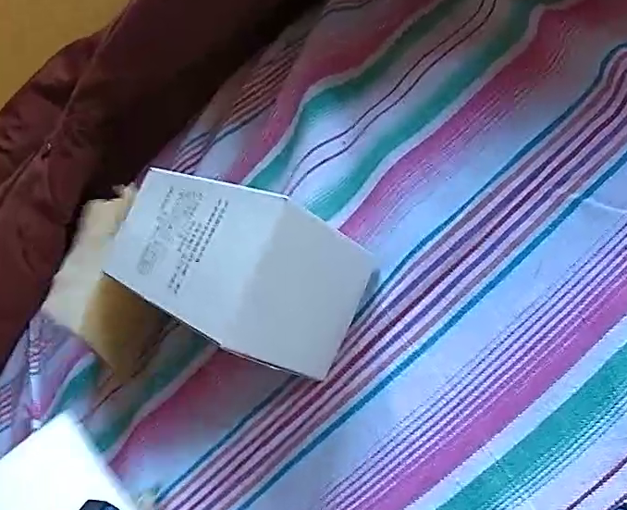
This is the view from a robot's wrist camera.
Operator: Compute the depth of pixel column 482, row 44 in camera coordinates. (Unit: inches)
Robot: About 9.1 in
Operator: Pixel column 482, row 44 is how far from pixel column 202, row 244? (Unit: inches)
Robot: About 5.8 in
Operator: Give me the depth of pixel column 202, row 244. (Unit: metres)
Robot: About 0.194 m
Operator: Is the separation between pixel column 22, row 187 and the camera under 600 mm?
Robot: Yes
